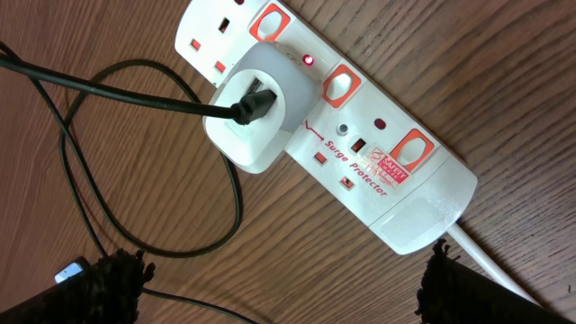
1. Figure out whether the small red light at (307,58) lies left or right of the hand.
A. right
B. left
A.
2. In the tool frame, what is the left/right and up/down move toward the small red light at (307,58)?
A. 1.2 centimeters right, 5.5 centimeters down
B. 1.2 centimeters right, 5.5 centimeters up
B.
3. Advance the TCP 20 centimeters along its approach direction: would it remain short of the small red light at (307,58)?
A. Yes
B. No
B.
